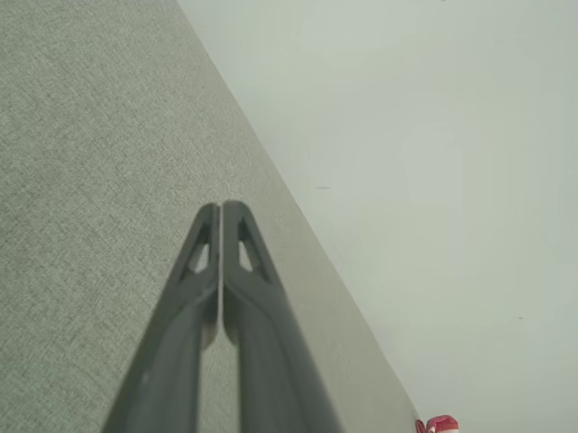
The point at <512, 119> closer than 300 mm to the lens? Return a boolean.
false

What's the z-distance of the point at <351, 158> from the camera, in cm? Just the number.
67.1

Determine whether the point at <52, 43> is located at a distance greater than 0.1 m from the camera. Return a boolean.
true

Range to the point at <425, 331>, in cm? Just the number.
86.0

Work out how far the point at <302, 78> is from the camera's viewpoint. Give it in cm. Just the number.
60.5

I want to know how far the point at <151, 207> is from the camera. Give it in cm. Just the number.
25.8

